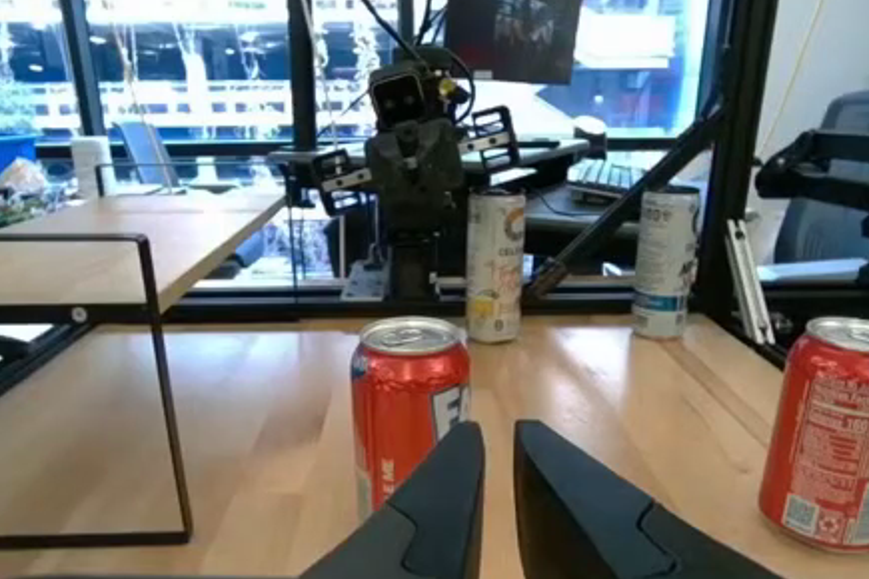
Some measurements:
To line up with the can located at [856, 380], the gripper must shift right.
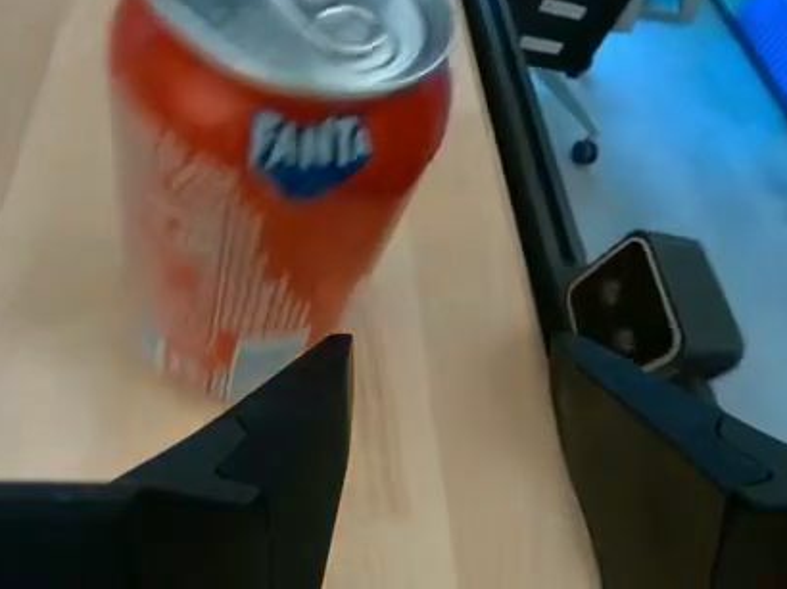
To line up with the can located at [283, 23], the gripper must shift left.
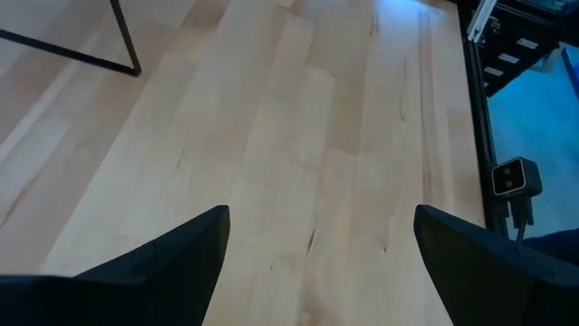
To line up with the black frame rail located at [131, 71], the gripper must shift left.
